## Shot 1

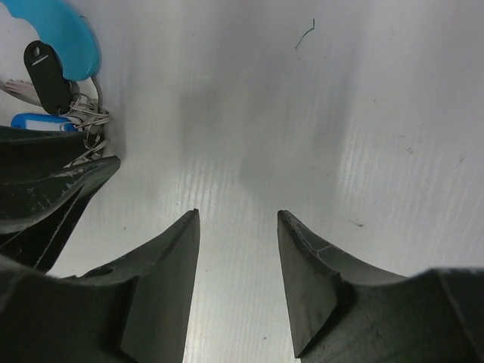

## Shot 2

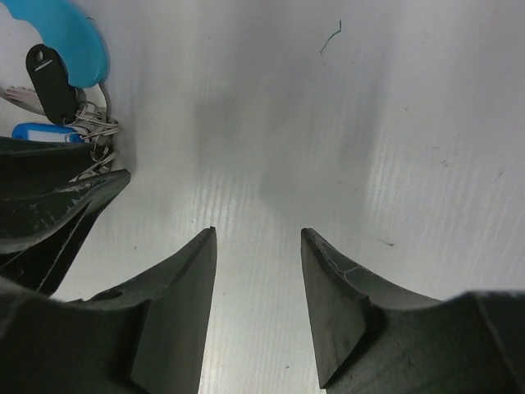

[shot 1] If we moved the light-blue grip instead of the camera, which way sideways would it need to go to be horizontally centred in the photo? right
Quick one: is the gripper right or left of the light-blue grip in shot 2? right
